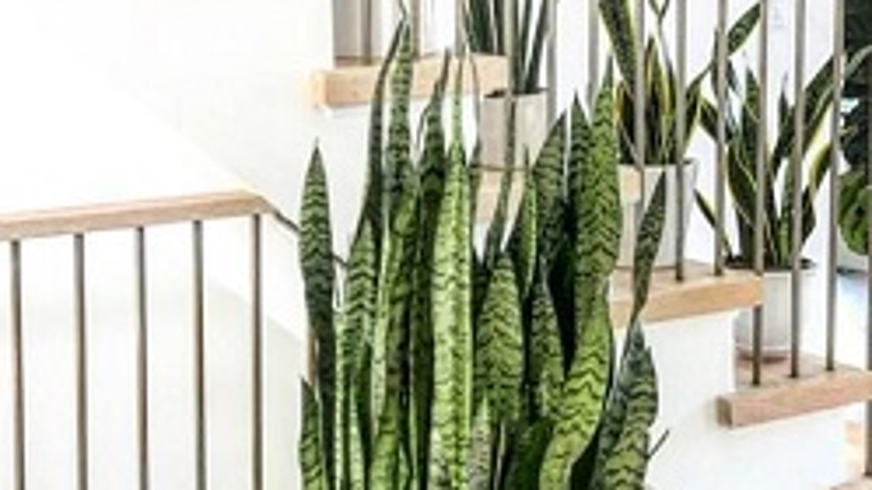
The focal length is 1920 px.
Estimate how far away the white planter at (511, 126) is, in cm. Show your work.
Edge pixels: (513, 92), (513, 169)
Physical size ≈ 12.1 cm
Size in the image = 169 - 92 = 77 px
Distance = focal length · physical size / size in the image = 1920 · 12.1 / 77 = 301.7 cm
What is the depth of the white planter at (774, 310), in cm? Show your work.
Edge pixels: (779, 269), (779, 360)
Physical size ≈ 15.1 cm
Size in the image = 360 - 269 = 91 px
Distance = focal length · physical size / size in the image = 1920 · 15.1 / 91 = 318.6 cm
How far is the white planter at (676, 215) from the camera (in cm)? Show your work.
Edge pixels: (660, 165), (660, 270)
Physical size ≈ 16.6 cm
Size in the image = 270 - 165 = 105 px
Distance = focal length · physical size / size in the image = 1920 · 16.6 / 105 = 303.5 cm
